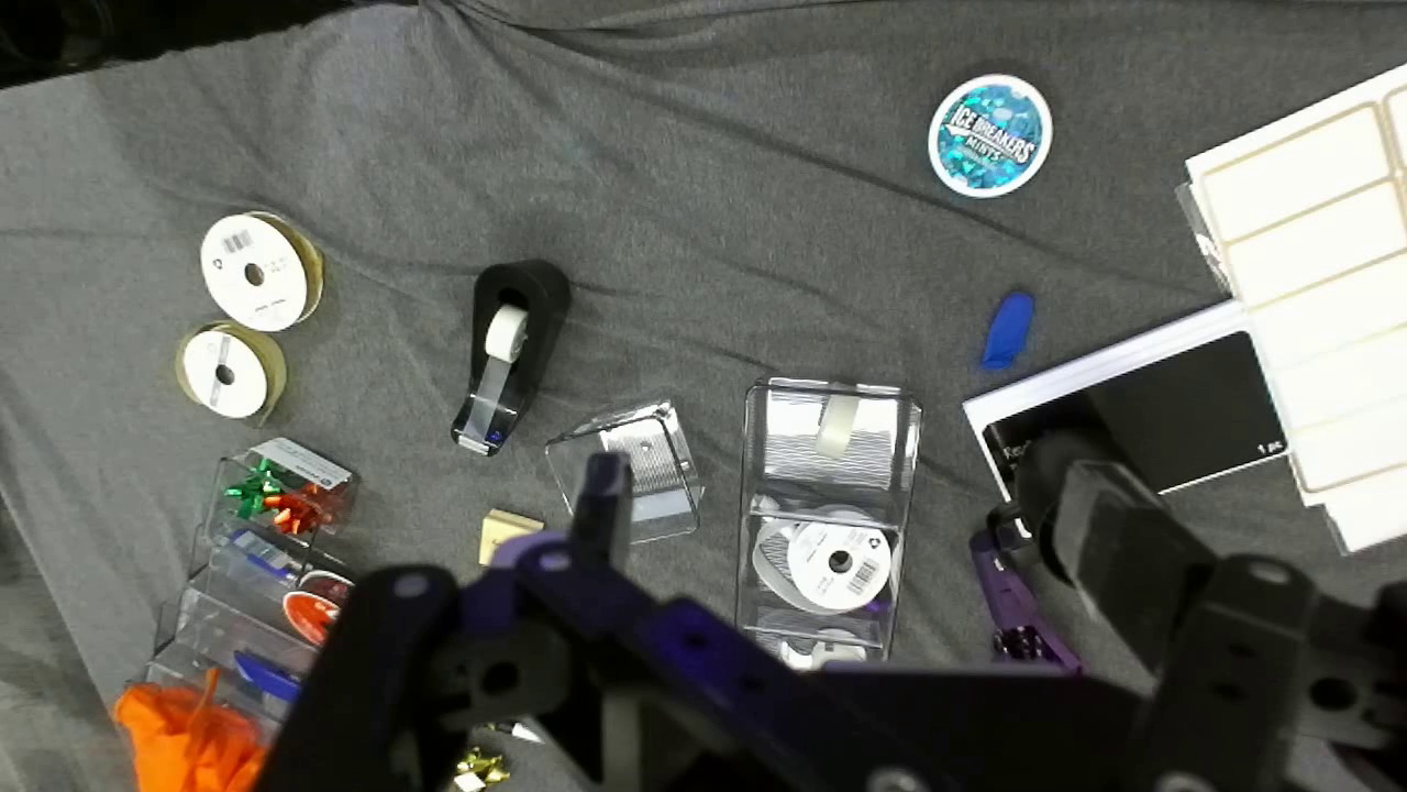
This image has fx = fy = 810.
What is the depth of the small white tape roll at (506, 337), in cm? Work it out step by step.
Real size ≈ 4.3 cm
Opposite edges: (498, 359), (515, 307)
Apparent size = √((515 - 498)² + (359 - 307)²) = 55 px
Depth = focal length · real size / apparent size = 810 · 4.3 / 55 = 63.3 cm
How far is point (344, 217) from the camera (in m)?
0.675
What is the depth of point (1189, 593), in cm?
12.2
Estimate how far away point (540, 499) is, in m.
0.743
